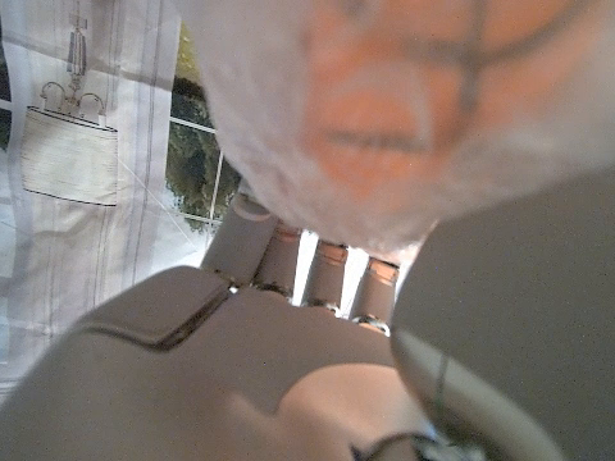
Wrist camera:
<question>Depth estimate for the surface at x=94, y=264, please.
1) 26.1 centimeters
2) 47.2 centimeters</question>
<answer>2) 47.2 centimeters</answer>
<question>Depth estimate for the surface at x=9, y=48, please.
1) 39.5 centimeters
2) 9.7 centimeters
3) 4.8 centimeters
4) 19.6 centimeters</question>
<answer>1) 39.5 centimeters</answer>
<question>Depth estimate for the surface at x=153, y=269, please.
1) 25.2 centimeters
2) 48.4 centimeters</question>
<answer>2) 48.4 centimeters</answer>
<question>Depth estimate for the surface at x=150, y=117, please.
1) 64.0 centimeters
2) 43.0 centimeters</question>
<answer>2) 43.0 centimeters</answer>
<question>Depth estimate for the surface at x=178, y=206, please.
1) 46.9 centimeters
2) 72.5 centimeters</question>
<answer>1) 46.9 centimeters</answer>
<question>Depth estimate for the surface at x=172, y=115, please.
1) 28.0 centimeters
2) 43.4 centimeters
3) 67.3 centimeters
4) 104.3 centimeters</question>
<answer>2) 43.4 centimeters</answer>
